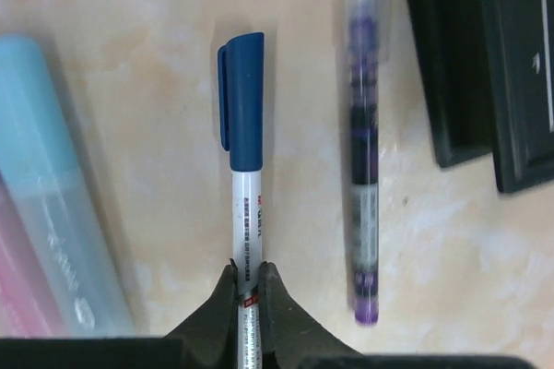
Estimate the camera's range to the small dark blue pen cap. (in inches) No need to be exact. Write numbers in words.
five inches
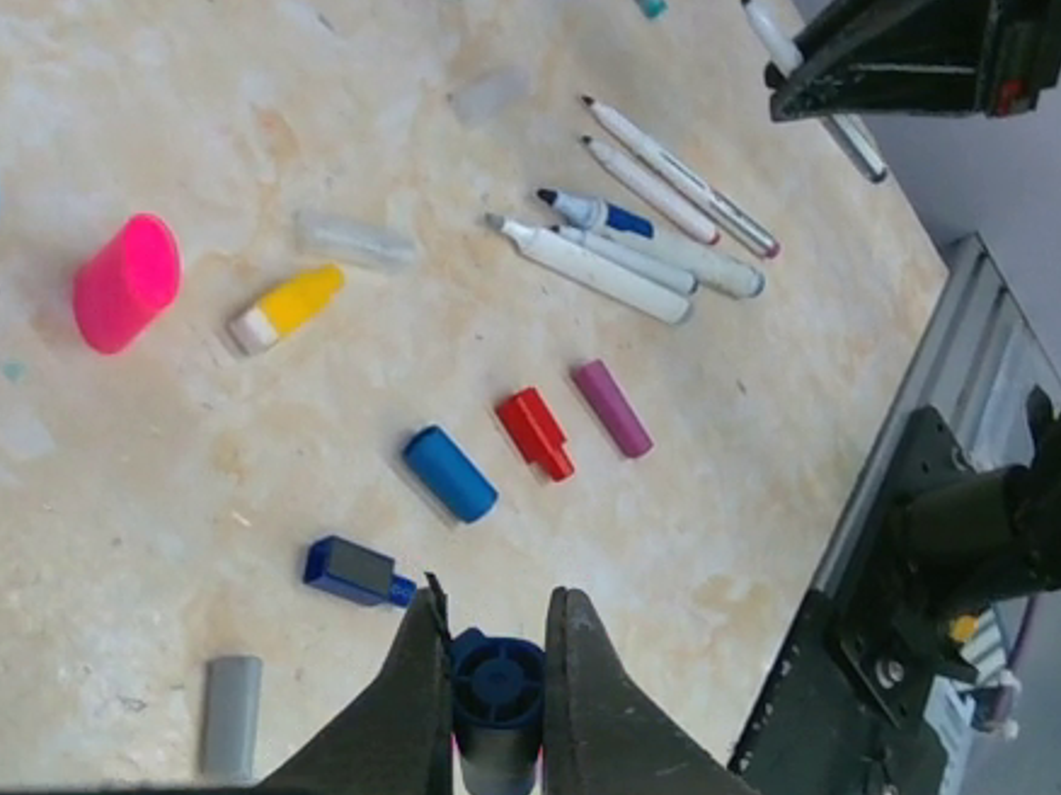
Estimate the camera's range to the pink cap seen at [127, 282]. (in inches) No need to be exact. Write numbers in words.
ten inches
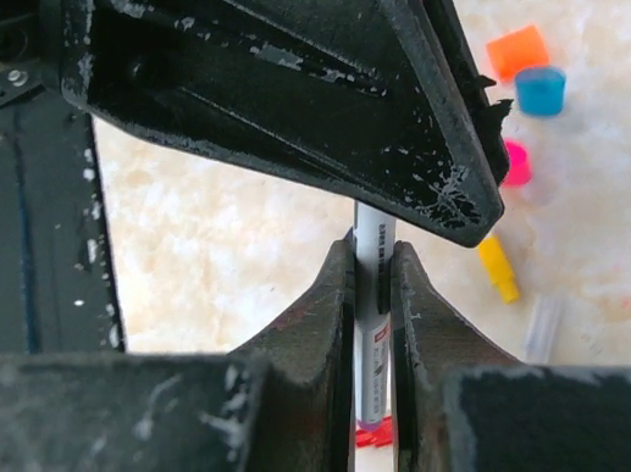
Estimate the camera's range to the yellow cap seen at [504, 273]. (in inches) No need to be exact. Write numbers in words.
eleven inches
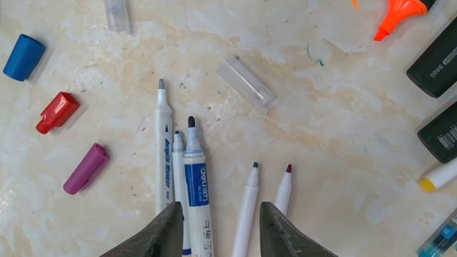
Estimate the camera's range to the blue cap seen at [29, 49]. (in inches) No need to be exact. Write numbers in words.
ten inches
